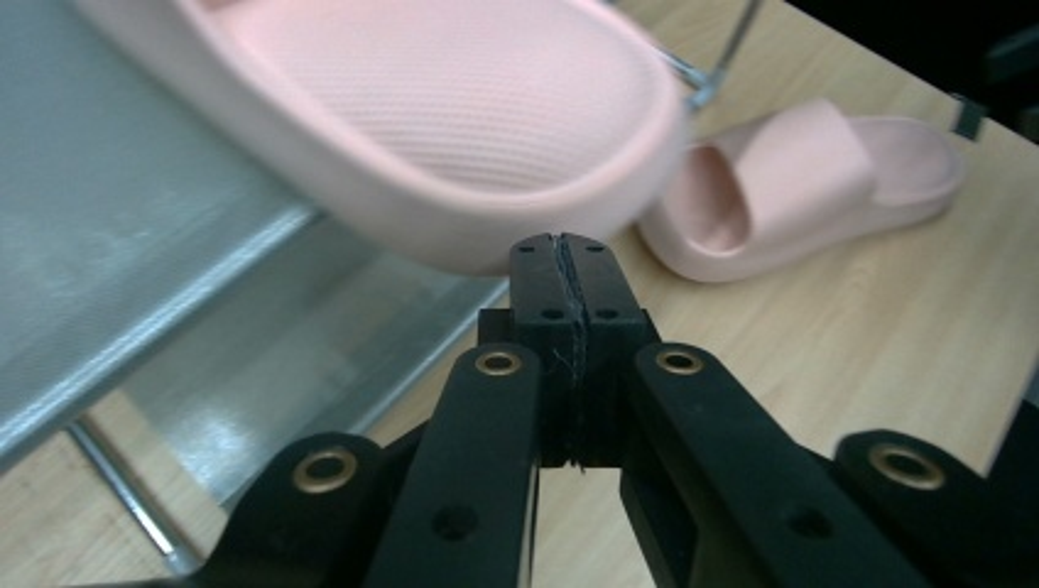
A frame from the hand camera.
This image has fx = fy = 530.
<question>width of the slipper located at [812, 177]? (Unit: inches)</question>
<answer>Best guess: 3.6 inches.</answer>
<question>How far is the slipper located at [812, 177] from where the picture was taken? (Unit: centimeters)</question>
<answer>I'd say 31.7 centimeters.</answer>
